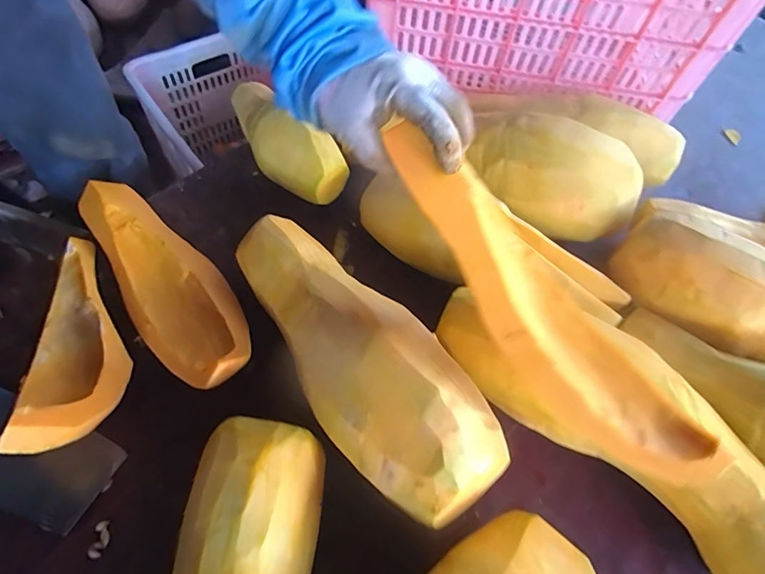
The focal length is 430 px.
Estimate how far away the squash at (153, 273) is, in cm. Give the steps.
Endpoints: (96, 181), (218, 385)
True size ≈ 27.0 cm
Apparent size = sqrt((218 - 96)^2 + (385 - 181)^2) = 238 px
Depth = focal length * true size / apparent size = 430 * 27.0 / 238 = 48.8 cm
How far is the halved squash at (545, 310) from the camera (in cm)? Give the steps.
Endpoints: (383, 135), (695, 481)
True size ≈ 36.7 cm
Apparent size = sqrt((695 - 383)^2 + (481 - 135)^2) = 466 px
Depth = focal length * true size / apparent size = 430 * 36.7 / 466 = 33.9 cm
